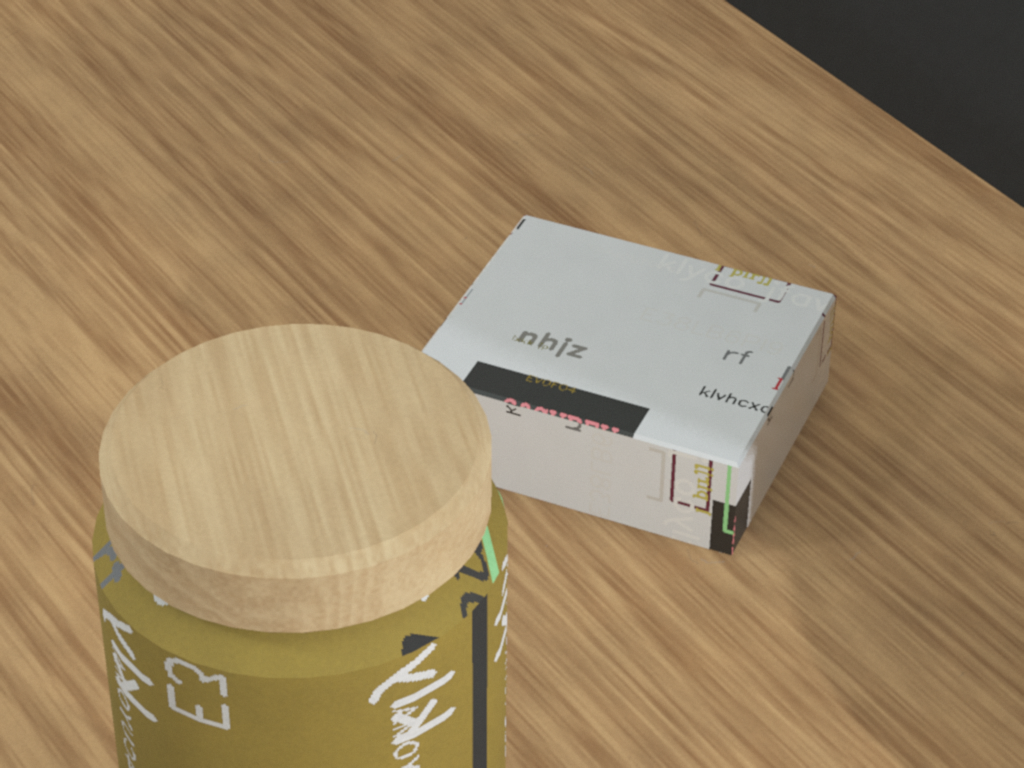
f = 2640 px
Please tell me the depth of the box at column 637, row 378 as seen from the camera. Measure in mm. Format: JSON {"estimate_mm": 623}
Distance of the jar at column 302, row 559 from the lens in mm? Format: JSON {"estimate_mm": 390}
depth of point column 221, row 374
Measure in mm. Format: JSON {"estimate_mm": 424}
